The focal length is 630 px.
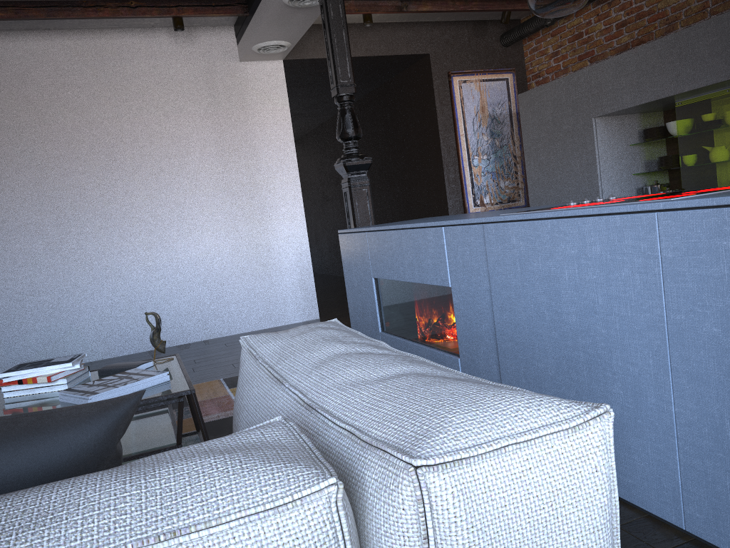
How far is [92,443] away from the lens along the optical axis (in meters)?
0.85

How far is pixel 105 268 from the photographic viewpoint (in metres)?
5.35

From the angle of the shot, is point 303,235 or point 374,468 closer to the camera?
point 374,468

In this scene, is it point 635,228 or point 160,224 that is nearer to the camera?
point 635,228

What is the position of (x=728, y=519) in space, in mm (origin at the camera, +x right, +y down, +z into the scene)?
(839, 558, 1461)

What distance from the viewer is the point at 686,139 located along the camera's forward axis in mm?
4529

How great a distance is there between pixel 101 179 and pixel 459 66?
11.9 ft

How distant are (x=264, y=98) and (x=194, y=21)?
2.82 ft

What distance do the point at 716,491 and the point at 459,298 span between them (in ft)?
3.96

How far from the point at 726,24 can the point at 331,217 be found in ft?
22.9

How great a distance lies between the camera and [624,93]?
456 cm

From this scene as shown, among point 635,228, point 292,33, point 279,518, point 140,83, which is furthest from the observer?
point 140,83

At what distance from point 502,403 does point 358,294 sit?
2.91 meters

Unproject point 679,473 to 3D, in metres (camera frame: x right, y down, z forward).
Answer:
(0.78, 0.49, 1.58)

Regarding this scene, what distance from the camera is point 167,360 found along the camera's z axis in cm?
268

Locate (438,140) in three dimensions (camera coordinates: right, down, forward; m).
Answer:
(0.75, -1.39, 6.41)

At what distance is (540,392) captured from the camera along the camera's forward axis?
6.85 ft

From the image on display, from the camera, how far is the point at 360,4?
17.5ft

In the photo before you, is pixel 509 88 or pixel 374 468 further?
pixel 509 88

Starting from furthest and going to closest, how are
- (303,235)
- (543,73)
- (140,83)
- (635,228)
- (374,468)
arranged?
(543,73)
(303,235)
(140,83)
(635,228)
(374,468)

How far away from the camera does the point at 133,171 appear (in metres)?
5.39

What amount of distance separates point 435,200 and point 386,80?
168cm

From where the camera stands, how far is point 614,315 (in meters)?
1.71
